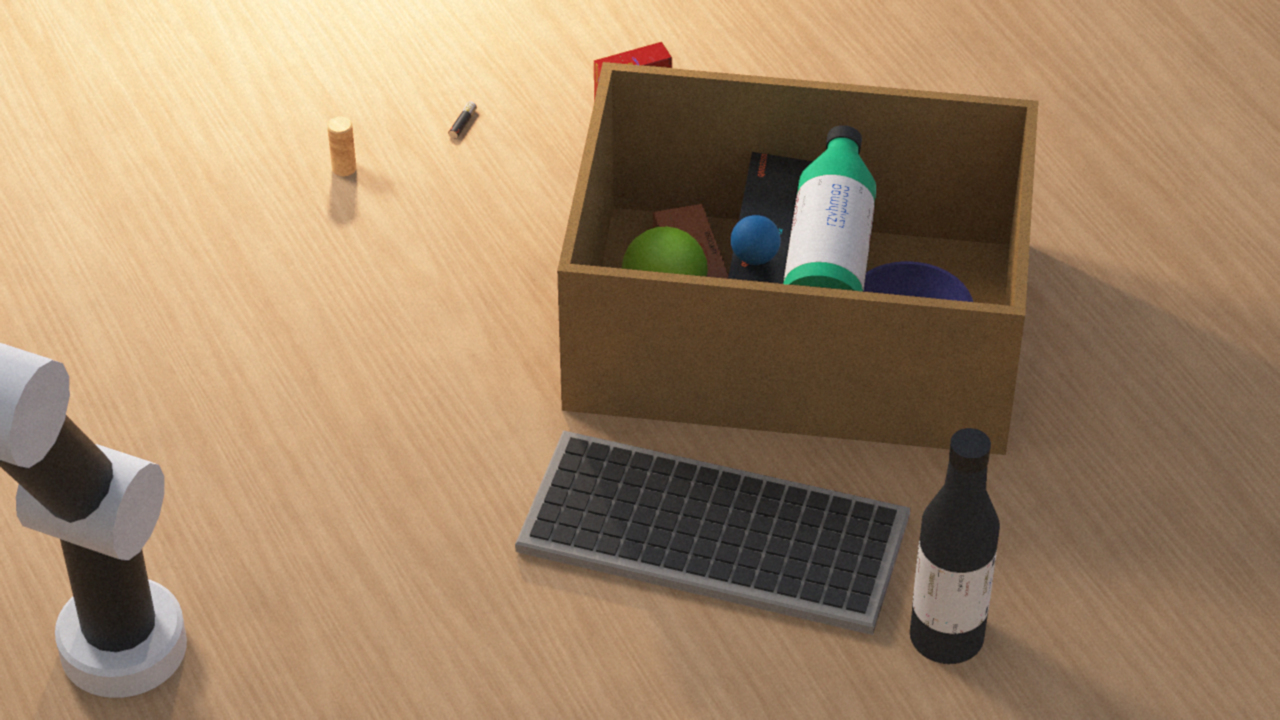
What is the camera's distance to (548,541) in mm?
2358

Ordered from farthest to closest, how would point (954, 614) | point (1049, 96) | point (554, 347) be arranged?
point (1049, 96) > point (554, 347) > point (954, 614)

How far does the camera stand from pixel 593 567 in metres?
2.35

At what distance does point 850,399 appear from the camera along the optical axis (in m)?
2.42

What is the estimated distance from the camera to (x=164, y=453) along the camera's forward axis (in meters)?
2.44

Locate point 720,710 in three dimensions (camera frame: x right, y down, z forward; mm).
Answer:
(63, 274, 2259)

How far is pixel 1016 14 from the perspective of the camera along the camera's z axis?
283.3 cm

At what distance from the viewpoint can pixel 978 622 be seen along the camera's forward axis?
7.421 feet

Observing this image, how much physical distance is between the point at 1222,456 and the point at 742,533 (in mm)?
420

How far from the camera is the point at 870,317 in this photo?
234.1cm

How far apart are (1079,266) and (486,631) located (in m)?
0.66

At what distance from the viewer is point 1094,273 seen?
2.59m

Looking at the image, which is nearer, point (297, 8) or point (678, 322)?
point (678, 322)

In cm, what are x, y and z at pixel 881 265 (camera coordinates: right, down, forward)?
(21.3, -8.3, 254.8)

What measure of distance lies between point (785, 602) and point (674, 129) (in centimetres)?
47.7

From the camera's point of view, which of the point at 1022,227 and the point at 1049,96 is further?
the point at 1049,96

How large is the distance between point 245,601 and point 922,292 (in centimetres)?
66.1

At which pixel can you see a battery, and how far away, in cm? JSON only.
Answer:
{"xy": [462, 120], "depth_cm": 271.3}
